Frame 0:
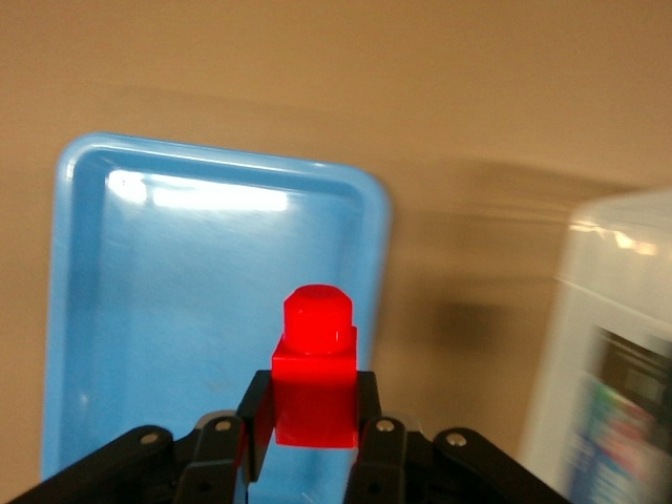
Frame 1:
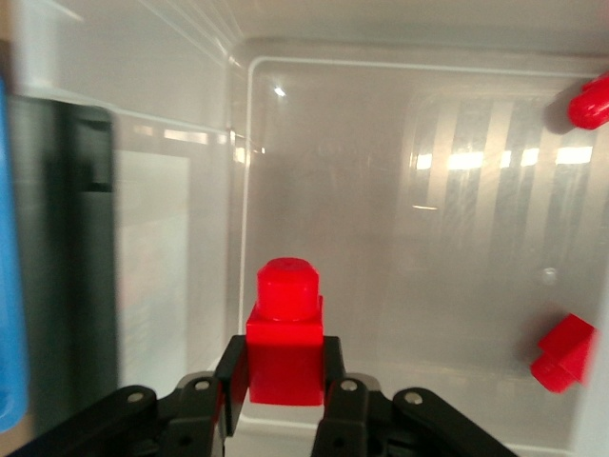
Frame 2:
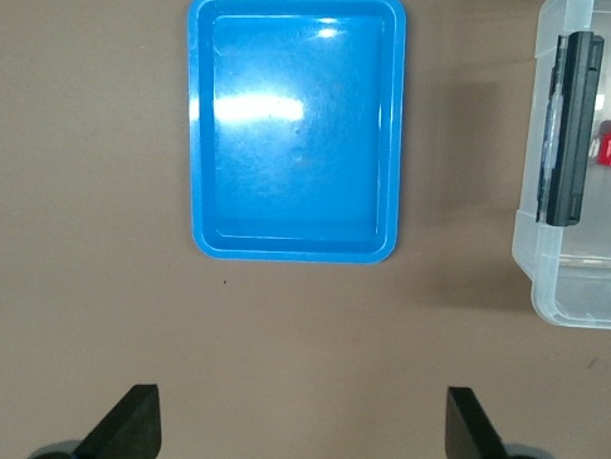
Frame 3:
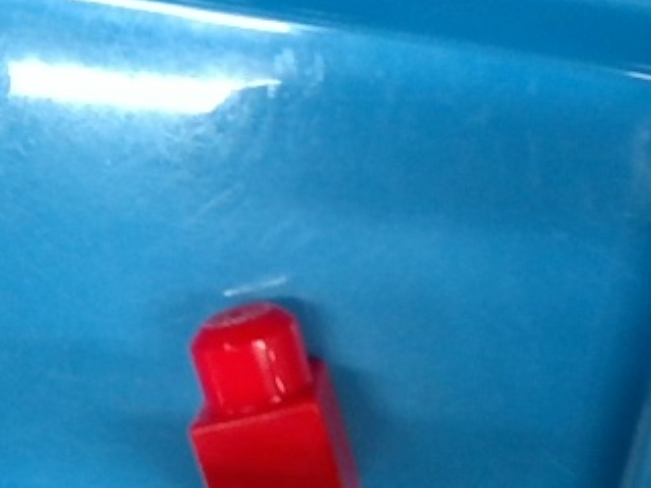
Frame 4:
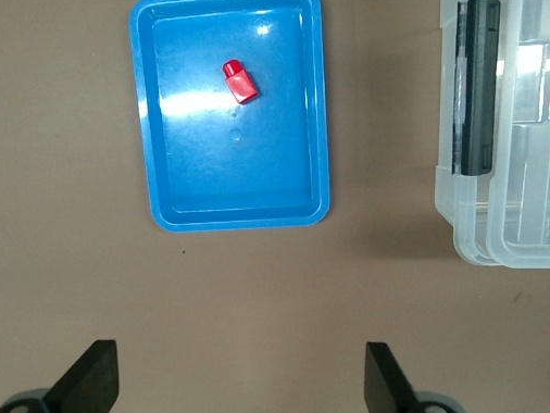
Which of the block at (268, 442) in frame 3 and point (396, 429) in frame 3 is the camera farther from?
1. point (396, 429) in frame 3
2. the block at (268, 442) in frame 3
1
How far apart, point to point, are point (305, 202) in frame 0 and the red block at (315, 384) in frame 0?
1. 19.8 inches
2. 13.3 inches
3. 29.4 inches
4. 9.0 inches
4
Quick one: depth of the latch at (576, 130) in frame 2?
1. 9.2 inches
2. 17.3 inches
2
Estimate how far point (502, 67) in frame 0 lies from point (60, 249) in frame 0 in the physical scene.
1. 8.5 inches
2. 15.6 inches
2
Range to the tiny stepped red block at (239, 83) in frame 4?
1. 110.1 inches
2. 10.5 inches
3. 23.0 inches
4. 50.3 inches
3
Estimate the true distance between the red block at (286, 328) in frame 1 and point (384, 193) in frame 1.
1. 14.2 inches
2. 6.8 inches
2
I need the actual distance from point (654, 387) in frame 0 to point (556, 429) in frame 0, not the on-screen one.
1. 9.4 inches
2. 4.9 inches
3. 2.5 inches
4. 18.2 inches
2
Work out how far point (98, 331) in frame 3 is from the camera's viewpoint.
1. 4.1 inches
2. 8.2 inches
2
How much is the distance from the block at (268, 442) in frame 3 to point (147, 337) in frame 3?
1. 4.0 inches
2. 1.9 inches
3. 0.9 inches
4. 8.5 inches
2
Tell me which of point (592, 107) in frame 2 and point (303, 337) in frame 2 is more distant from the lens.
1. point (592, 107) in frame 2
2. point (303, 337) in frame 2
2
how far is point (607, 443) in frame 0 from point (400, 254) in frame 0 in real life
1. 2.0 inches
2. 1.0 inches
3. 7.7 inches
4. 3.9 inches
3
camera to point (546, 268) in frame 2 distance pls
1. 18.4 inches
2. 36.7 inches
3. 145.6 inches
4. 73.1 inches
1
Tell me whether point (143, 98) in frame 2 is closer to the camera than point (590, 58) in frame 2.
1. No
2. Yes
1
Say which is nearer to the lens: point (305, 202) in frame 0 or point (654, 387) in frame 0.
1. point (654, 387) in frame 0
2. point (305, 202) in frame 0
1
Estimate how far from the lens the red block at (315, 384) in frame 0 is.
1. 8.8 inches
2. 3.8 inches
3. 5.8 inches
3
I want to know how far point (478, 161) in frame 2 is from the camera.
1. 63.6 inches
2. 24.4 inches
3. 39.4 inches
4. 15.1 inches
2
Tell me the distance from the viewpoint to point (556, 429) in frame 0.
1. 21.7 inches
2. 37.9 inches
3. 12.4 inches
3
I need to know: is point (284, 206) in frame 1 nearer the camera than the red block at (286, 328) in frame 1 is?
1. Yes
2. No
2
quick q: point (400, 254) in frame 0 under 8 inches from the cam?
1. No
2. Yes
1
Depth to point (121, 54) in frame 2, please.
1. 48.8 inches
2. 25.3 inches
2
